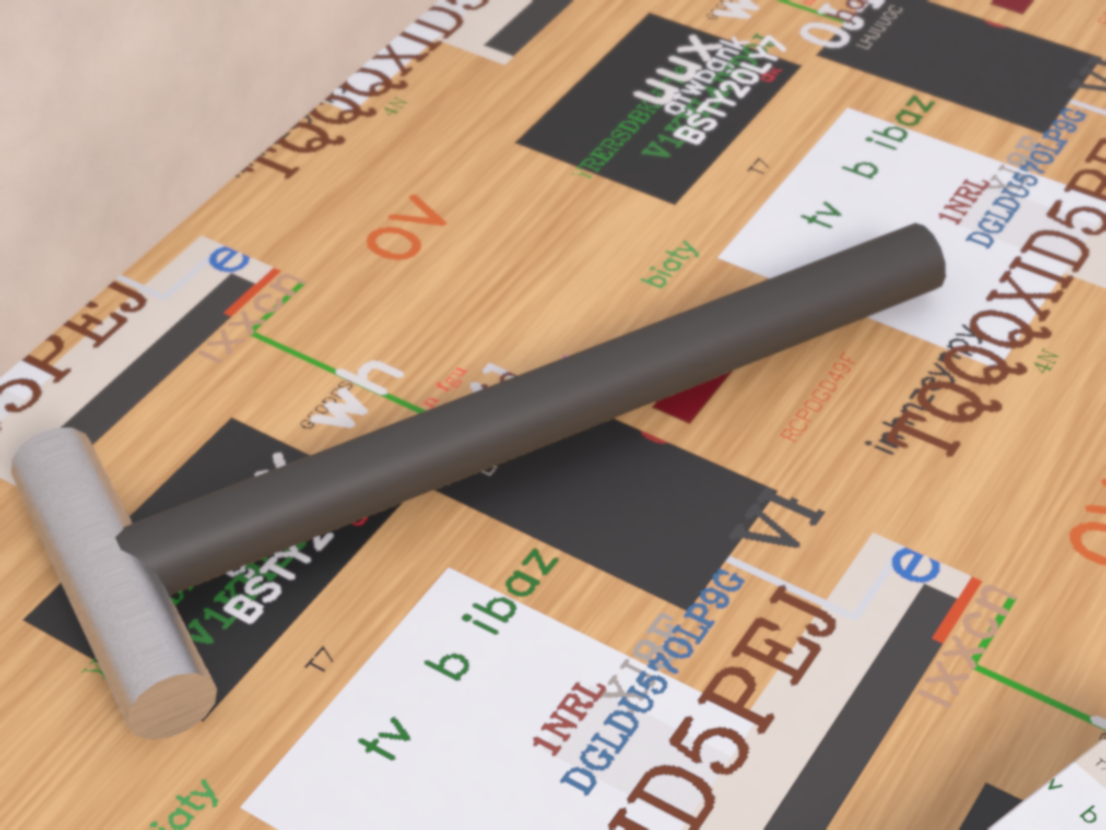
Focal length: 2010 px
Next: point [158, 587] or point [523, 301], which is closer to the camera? point [158, 587]
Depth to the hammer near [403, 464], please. 62.7 cm
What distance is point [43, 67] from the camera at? 64.7 cm
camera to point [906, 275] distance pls 68.7 cm
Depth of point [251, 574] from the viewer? 62.5 cm
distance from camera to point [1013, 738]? 57.7 cm
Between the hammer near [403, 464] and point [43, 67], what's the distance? 17.4 cm
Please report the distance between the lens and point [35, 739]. 58.4 cm
